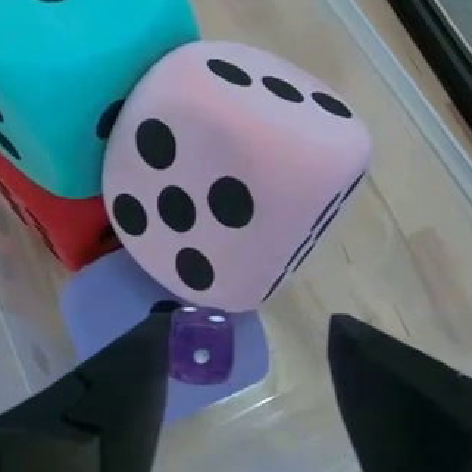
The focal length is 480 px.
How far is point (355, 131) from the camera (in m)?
0.167
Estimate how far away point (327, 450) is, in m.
0.274
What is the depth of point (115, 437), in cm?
6.6
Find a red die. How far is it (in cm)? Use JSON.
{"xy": [68, 221], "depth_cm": 22.1}
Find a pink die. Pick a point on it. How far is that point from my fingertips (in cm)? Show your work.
Where the fingertips would meet: at (251, 331), depth ≈ 10.9 cm
Pink die: at (238, 147), depth ≈ 14.8 cm
Ahead = object depth − fingertip depth = 14.8 − 10.9 = 3.9 cm
Right of the fingertips ≈ 0.0 cm
Down from the fingertips ≈ -5.0 cm
Straight-line distance = √(ahead² + right² + down²) = √(3.9² + 0.0² + (-5.0)²) = 6.3 cm
